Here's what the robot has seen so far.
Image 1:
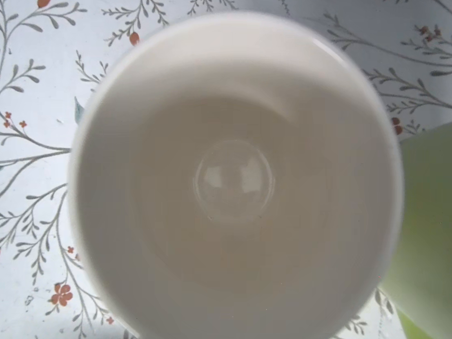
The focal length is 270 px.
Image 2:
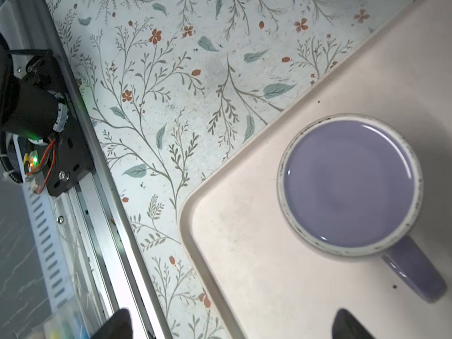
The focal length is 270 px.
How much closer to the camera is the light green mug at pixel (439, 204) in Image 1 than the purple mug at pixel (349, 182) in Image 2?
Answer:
64 millimetres.
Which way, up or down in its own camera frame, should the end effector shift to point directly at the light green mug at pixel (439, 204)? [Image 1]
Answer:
Up.
